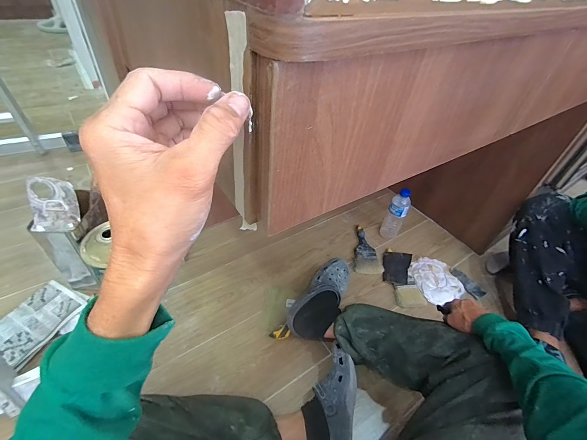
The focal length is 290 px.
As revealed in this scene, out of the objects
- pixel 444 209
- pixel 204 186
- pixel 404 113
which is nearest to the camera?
pixel 204 186

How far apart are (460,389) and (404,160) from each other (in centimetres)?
47.6

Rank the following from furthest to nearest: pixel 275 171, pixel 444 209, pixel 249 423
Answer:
pixel 444 209, pixel 249 423, pixel 275 171

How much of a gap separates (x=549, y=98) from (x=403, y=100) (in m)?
0.401

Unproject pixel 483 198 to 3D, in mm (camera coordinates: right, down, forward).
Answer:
(663, -74, 1021)

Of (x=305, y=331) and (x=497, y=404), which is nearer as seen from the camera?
(x=497, y=404)

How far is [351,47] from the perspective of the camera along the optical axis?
0.576 ft

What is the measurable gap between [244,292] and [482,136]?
2.379ft

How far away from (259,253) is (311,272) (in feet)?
0.631

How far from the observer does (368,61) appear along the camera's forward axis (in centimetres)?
20.5

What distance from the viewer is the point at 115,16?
0.621 metres

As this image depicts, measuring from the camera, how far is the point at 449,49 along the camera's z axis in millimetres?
242

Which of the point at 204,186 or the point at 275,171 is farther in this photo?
the point at 275,171

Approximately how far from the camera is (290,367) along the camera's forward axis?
2.494 feet

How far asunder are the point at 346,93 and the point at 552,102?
1.659ft

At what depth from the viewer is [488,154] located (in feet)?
3.054

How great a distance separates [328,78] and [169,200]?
0.129 metres

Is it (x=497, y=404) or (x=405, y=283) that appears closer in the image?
(x=497, y=404)

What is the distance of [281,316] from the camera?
2.779 ft

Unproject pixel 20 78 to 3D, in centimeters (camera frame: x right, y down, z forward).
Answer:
(-184.2, -95.8, 198.0)

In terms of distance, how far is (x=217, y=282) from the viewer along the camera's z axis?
91.3 centimetres

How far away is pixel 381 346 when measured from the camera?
667 mm

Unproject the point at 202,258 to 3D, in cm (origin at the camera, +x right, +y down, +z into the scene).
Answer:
(-30.0, 12.6, 96.2)
